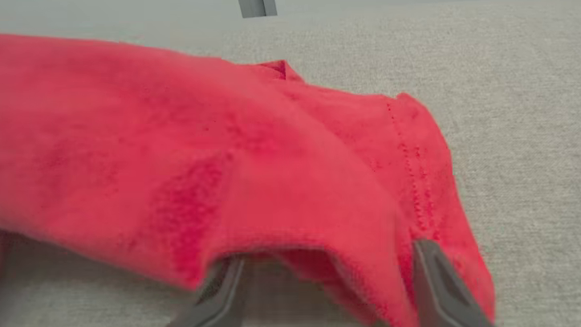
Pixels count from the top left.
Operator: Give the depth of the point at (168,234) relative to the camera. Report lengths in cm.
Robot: about 10.7 centimetres
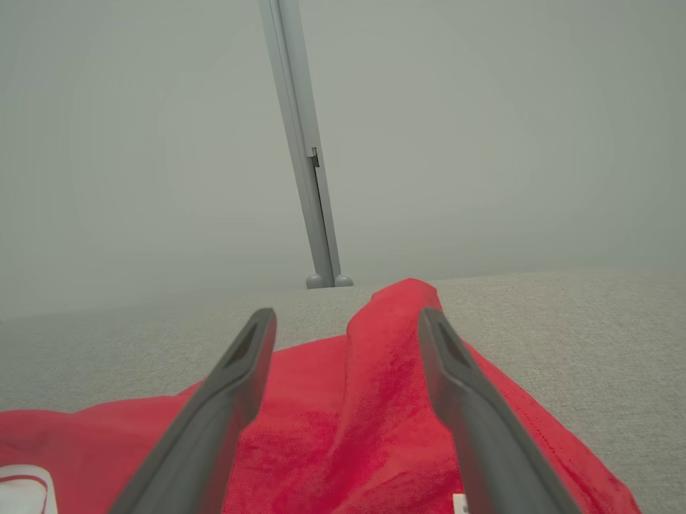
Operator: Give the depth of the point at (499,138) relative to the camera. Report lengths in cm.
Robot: about 62.0 centimetres
